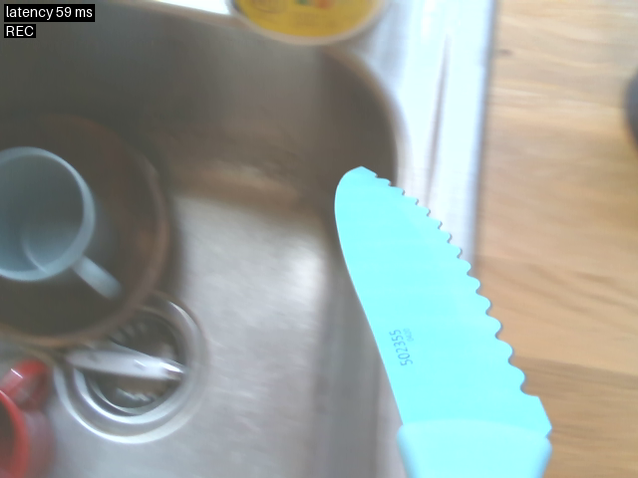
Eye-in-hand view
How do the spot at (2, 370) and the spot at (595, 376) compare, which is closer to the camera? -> spot at (595, 376)
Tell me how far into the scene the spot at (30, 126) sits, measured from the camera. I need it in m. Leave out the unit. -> 0.491
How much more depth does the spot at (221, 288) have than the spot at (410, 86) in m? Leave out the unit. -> 0.168
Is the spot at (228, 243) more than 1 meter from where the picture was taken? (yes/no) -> No.
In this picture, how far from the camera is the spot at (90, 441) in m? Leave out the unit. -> 0.486
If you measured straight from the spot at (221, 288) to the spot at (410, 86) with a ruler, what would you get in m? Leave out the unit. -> 0.253
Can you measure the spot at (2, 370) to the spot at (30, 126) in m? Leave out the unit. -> 0.198
